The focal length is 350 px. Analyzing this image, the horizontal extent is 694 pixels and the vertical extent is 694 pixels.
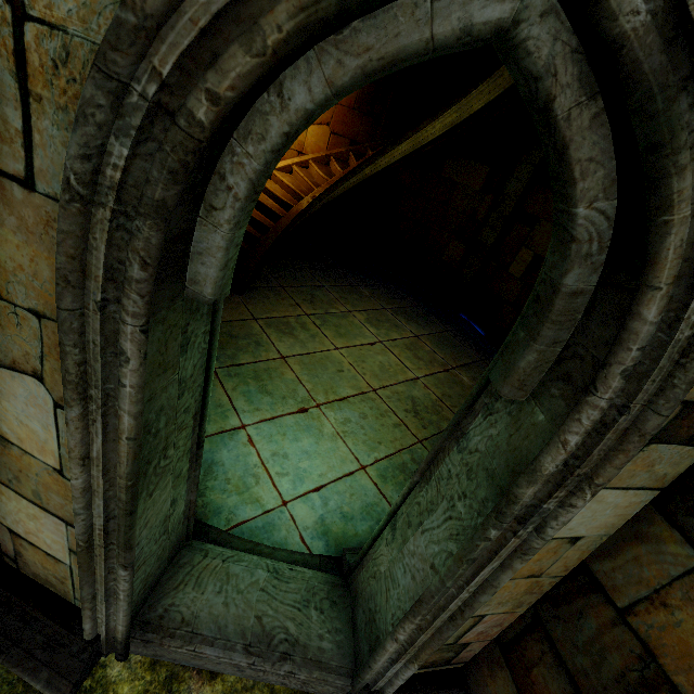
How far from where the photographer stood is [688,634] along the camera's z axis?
1.57 meters

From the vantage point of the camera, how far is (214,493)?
3543 millimetres

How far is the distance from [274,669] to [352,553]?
3.61 ft

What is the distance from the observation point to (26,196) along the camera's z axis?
42.7 inches

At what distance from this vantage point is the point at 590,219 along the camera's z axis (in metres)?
1.08

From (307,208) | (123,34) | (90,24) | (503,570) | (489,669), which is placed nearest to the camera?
(123,34)

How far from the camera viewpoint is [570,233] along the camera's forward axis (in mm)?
1127

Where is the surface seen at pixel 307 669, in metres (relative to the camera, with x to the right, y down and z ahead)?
(-0.28, 2.31, 2.48)

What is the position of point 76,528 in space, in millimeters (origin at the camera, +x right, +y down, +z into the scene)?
(-1281, 860, 1643)

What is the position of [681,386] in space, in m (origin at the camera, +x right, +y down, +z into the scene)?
(1.05, 0.12, 1.09)

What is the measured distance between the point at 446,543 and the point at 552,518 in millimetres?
611

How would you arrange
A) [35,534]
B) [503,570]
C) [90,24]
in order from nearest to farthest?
[90,24] → [503,570] → [35,534]

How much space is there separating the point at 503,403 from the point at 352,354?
477cm

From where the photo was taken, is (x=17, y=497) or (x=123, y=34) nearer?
(x=123, y=34)

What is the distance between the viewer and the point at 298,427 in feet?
15.0

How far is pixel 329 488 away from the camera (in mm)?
4004

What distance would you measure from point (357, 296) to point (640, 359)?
7.47 meters

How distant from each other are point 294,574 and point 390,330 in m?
5.38

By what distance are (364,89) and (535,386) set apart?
9283mm

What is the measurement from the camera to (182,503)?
7.91 ft

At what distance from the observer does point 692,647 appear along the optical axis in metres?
1.55

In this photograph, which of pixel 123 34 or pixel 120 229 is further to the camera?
pixel 120 229
